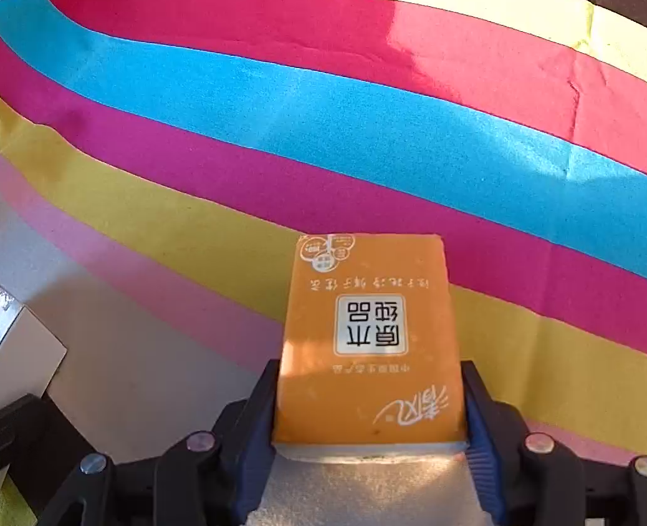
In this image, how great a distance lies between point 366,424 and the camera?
0.301 ft

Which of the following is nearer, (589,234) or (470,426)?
(470,426)

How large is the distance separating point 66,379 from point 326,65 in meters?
0.226

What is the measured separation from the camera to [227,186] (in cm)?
20.2

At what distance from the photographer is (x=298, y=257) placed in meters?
0.127

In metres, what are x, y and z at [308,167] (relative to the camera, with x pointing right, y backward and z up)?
(-0.009, -0.201, 0.051)

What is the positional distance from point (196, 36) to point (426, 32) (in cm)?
17.8

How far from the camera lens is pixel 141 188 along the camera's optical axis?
8.42 inches

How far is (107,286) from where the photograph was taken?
167 millimetres

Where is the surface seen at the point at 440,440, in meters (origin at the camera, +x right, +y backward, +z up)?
(0.029, -0.087, -0.045)

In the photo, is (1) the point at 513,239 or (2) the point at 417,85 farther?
(2) the point at 417,85

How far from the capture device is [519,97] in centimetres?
18.5

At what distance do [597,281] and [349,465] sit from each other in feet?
0.435

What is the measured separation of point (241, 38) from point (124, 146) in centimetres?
11.3

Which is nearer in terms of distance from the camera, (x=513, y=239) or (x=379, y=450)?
(x=379, y=450)

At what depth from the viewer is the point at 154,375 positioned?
0.135 metres

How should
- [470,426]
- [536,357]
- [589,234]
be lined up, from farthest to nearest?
[589,234] → [536,357] → [470,426]

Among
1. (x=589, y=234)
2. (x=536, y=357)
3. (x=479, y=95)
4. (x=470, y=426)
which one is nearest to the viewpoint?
(x=470, y=426)

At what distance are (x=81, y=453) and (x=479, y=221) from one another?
20.0cm

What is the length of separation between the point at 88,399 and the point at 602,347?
0.209 m

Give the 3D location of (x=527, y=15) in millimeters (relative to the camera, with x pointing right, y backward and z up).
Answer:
(120, -177, 156)

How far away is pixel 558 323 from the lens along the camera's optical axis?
132mm

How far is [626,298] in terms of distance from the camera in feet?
0.437
